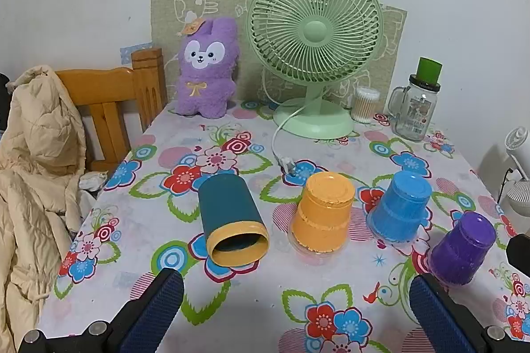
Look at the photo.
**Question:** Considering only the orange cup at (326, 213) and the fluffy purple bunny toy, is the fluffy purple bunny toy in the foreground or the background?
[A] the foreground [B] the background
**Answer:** B

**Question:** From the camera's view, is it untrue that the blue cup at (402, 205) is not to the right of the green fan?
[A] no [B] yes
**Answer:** B

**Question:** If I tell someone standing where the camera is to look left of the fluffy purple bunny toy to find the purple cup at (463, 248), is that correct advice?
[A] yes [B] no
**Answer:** B

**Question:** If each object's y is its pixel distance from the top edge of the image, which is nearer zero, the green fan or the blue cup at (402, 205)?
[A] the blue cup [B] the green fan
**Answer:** B

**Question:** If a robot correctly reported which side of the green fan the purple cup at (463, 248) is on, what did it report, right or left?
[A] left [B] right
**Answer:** B

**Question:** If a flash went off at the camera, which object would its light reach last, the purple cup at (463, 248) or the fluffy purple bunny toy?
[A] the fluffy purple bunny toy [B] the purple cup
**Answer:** A

